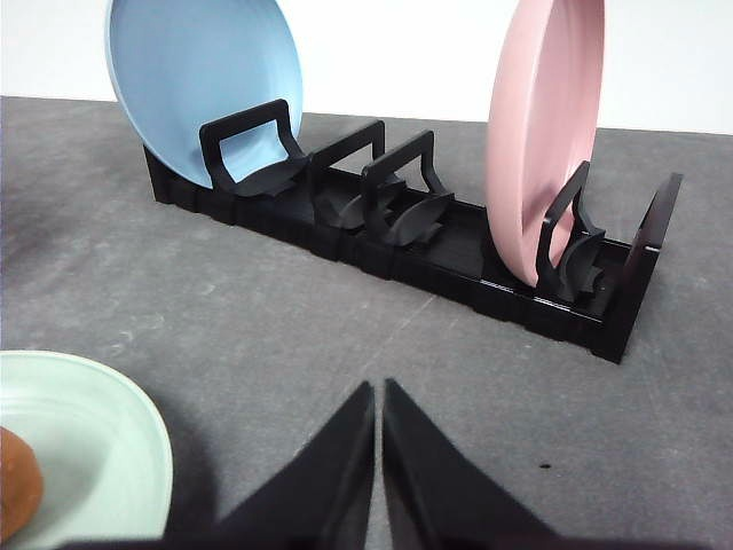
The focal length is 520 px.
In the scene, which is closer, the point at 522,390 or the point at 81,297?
the point at 522,390

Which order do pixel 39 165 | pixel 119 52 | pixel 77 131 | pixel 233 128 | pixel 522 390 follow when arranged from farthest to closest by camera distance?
pixel 77 131 > pixel 39 165 > pixel 233 128 > pixel 119 52 > pixel 522 390

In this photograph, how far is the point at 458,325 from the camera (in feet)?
1.092

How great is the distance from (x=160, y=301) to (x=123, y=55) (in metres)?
0.184

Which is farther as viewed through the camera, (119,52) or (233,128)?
(233,128)

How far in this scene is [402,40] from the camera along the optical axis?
64.9 cm

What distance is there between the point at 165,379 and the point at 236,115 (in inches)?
9.60

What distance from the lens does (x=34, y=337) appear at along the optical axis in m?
0.314

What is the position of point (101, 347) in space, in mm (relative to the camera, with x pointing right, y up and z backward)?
(-163, -44, -308)

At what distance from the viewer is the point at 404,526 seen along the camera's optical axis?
0.085 meters

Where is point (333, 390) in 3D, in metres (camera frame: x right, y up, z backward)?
(-0.023, -0.064, -0.284)

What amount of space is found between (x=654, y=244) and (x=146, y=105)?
36.4cm

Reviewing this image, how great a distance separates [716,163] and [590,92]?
290mm

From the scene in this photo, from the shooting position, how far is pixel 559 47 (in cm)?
35.3

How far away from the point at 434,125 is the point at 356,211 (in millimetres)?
325

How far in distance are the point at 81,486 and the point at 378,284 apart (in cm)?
21.1

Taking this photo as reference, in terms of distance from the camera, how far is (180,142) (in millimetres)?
433

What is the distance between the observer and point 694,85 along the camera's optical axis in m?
0.634

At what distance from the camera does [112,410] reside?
0.816ft

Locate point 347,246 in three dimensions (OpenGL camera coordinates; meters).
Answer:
(-0.021, 0.020, -0.383)

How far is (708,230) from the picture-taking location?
0.451m

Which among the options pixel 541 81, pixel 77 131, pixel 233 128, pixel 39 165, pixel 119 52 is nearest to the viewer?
pixel 541 81

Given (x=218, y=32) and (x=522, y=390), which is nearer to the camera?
(x=522, y=390)
